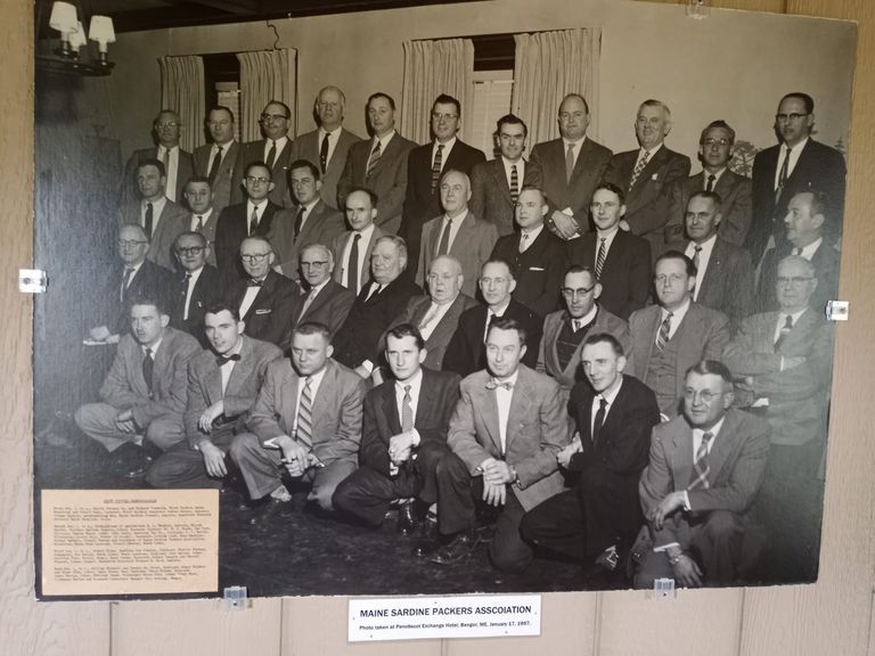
Query: Estimate the distance that separates point x=181, y=232 and the white label plaque at x=444, y=617.
Result: 35.9 cm
Query: How far back from the lens is the white label plaque?
Result: 94.2 cm
Query: distance camera point x=631, y=328
Result: 92.4 cm
Query: Any idea how far point x=848, y=228 is from point x=98, y=23?
Result: 59.9 cm
